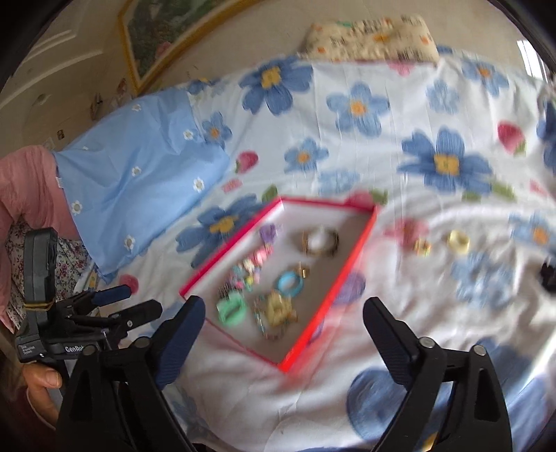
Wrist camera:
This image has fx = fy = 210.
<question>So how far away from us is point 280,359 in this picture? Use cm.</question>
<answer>20.3</answer>
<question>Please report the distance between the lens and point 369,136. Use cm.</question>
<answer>51.1</answer>
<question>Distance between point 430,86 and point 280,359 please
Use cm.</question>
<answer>70.8</answer>
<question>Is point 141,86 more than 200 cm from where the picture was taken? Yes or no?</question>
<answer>no</answer>
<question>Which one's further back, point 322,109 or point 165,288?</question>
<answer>point 322,109</answer>
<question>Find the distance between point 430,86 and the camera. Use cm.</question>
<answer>37.0</answer>
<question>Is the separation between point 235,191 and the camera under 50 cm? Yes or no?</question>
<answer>no</answer>
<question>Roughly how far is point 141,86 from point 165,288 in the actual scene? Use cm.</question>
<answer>168.6</answer>
